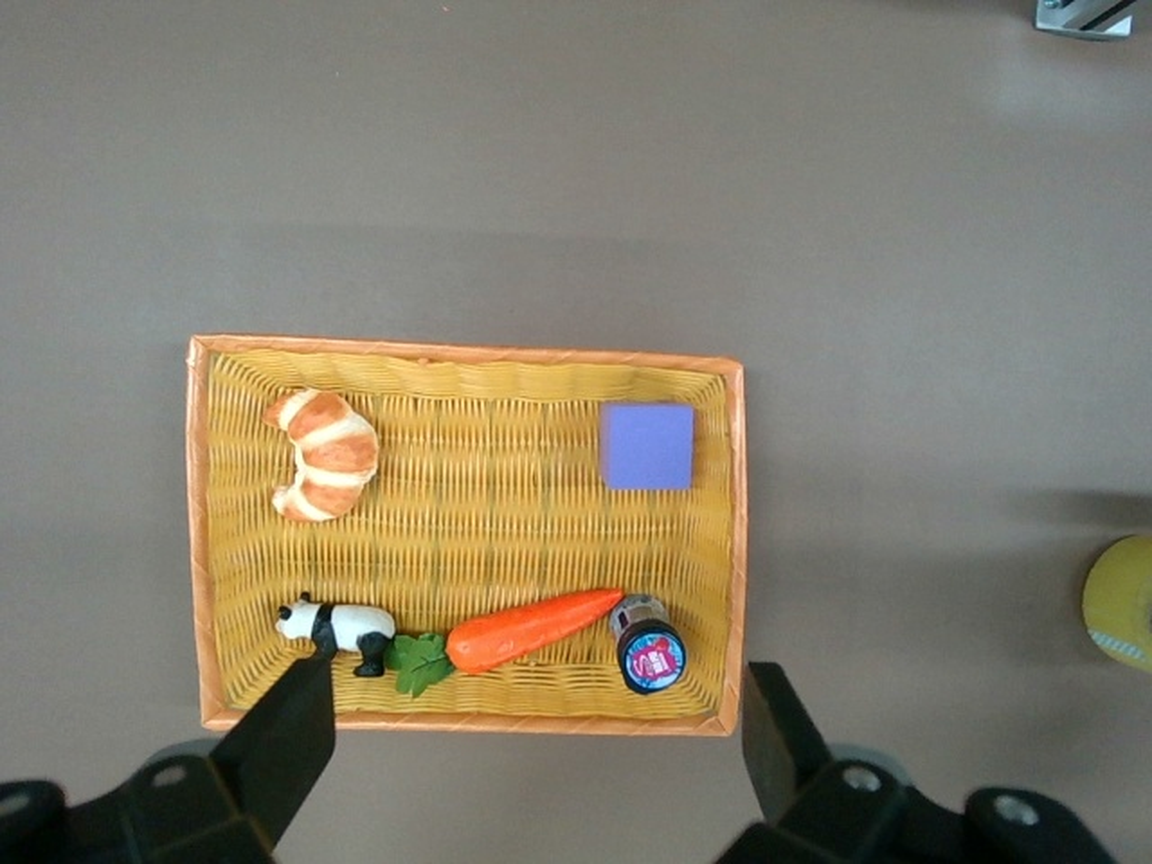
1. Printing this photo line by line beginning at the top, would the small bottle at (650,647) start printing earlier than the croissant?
no
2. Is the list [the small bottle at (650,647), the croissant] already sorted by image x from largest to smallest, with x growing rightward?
yes
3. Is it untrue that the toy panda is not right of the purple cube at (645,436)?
no
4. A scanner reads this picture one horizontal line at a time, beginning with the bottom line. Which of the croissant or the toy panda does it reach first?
the toy panda
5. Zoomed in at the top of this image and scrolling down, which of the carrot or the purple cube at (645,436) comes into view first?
the purple cube
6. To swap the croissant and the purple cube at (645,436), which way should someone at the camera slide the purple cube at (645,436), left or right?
left
